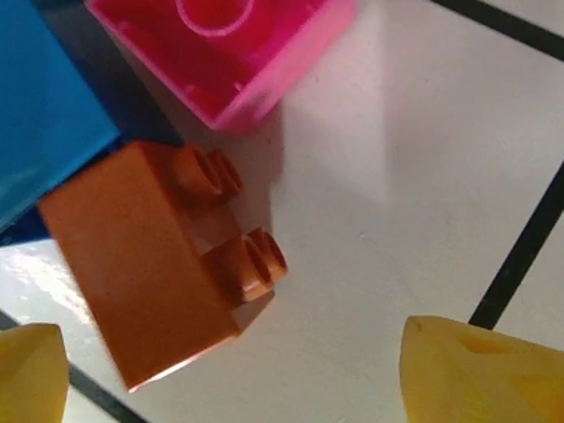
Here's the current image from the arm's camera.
Input: If the picture were flipped upside down, would the pink lego at (228, 3) be below the orange brick at (173, 278)?
Output: yes
Input: If you slide a card upward over the picture from the bottom, which of the orange brick at (173, 278) or the pink lego at (228, 3) disappears sooner?
Output: the orange brick
